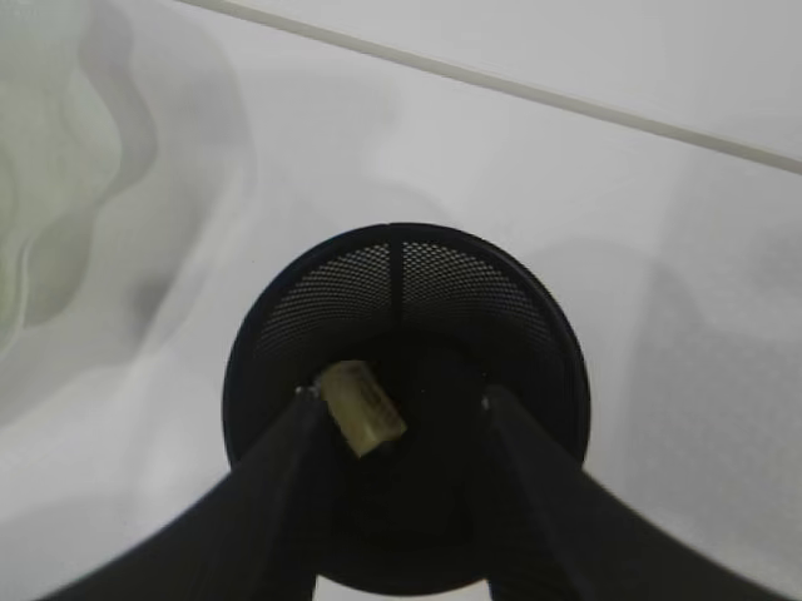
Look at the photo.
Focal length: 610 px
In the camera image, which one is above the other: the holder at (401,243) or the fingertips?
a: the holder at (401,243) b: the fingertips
a
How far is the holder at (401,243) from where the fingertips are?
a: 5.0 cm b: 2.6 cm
a
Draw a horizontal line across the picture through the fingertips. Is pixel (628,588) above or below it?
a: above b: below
b
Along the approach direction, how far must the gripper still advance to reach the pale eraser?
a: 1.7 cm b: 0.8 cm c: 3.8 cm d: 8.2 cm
d
